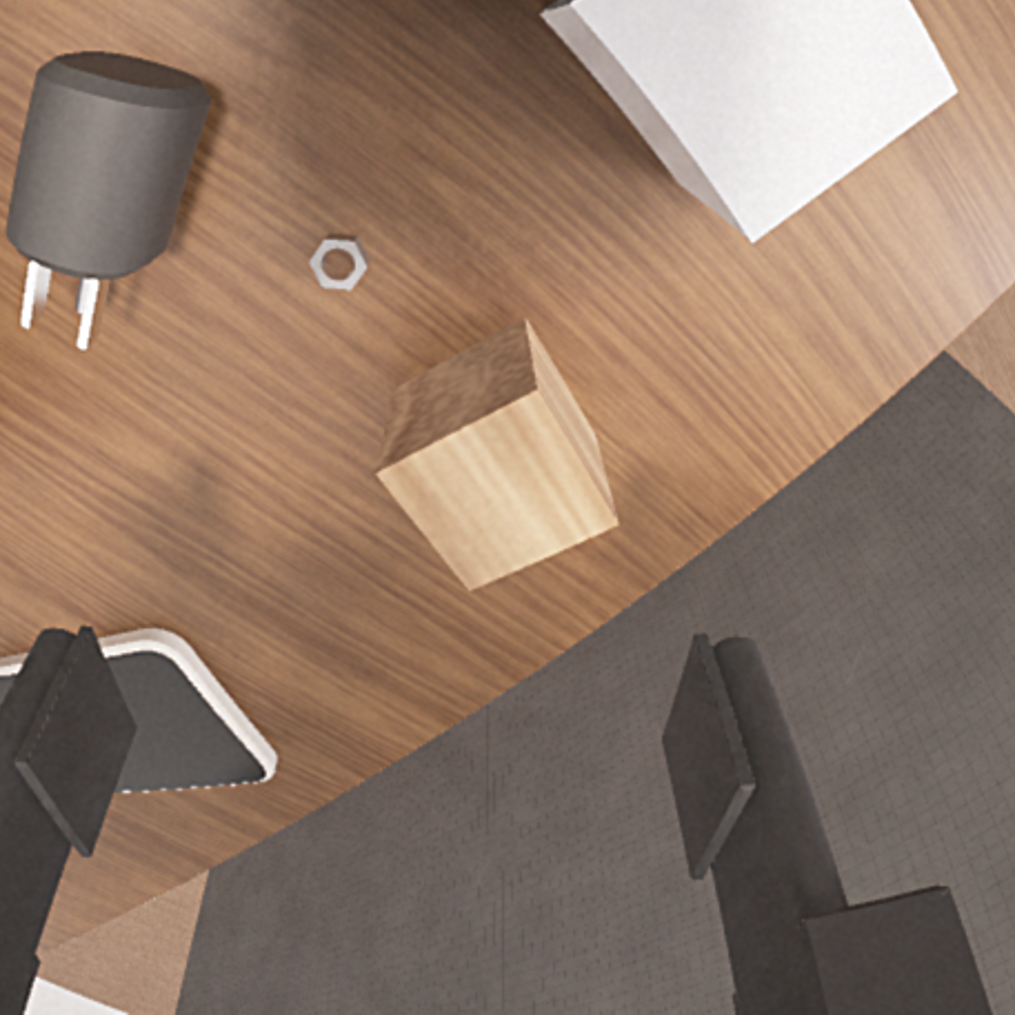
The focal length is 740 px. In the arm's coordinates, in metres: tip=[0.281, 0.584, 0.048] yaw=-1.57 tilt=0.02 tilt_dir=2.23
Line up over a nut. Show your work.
Nut: at (334, 276)
Spot straight below the gripper: (418, 436)
Gap right in the image: about -0.014 m
Gap up in the image: about 0.038 m
Image right, in the arm's axes = (cos(yaw), sin(yaw)) = (cos(-1.57), sin(-1.57)) = (0.001, -1.000)
Image up, in the arm's axes = (-sin(yaw), cos(yaw)) = (1.000, 0.001)
Move = gap right * image right + gap up * image up = -0.014 * (0.001, -1.000) + 0.038 * (1.000, 0.001) = (0.038, 0.014) m
Target = tip + move = (0.281, 0.584) + (0.038, 0.014) = (0.319, 0.598) m
Distance to move = sqrt(0.038^2 + 0.014^2) = 0.040 m
Lined up before moving (within 0.02 m)? 0.040 >= 0.02, so no
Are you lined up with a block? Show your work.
Block: at (496, 458)
Spot straight below the gripper: (418, 436)
Gap right in the image: about 0.016 m
Gap up in the image: about 0.015 m (as if seen from straight overhead; perspective puts the point's pixel below the landing spot)
Image right, in the arm's axes = (cos(yaw), sin(yaw)) = (cos(-1.57), sin(-1.57)) = (0.001, -1.000)
Image up, in the arm's axes = (-sin(yaw), cos(yaw)) = (1.000, 0.001)
Move = gap right * image right + gap up * image up = 0.016 * (0.001, -1.000) + 0.015 * (1.000, 0.001) = (0.015, -0.016) m
Target = tip + move = (0.281, 0.584) + (0.015, -0.016) = (0.296, 0.568) m
Distance to move = sqrt(0.015^2 + (-0.016)^2) = 0.022 m
Lined up (within 0.02 m)? 0.022 >= 0.02, so no
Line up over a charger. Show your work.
Charger: at (101, 174)
Spot straight below the gripper: (418, 436)
Gap right in the image: about -0.045 m
Gap up in the image: about 0.067 m
Image right, in the arm's axes = (cos(yaw), sin(yaw)) = (cos(-1.57), sin(-1.57)) = (0.001, -1.000)
Image up, in the arm's axes = (-sin(yaw), cos(yaw)) = (1.000, 0.001)
Move = gap right * image right + gap up * image up = -0.045 * (0.001, -1.000) + 0.067 * (1.000, 0.001) = (0.067, 0.045) m
Target = tip + move = (0.281, 0.584) + (0.067, 0.045) = (0.348, 0.629) m
Distance to move = sqrt(0.067^2 + 0.045^2) = 0.081 m
Lined up before moving (within 0.02 m)? 0.081 >= 0.02, so no
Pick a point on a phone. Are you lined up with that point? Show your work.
Phone: at (156, 691)
Spot straight below the gripper: (418, 436)
Gap right in the image: about -0.081 m
Gap up in the image: about -0.084 m
Image right, in the arm's axes = (cos(yaw), sin(yaw)) = (cos(-1.57), sin(-1.57)) = (0.001, -1.000)
Image up, in the arm's axes = (-sin(yaw), cos(yaw)) = (1.000, 0.001)
Move = gap right * image right + gap up * image up = -0.081 * (0.001, -1.000) + (-0.084) * (1.000, 0.001) = (-0.084, 0.081) m
Target = tip + move = (0.281, 0.584) + (-0.084, 0.081) = (0.197, 0.665) m
Distance to move = sqrt((-0.084)^2 + 0.081^2) = 0.117 m
Lined up (within 0.02 m)? 0.117 >= 0.02, so no
